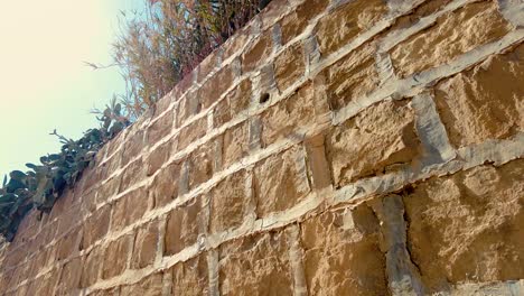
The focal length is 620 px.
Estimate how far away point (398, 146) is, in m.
2.010
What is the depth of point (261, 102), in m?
2.681
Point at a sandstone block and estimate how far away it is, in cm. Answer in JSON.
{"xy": [373, 142], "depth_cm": 209.2}
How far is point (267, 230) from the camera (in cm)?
233.3
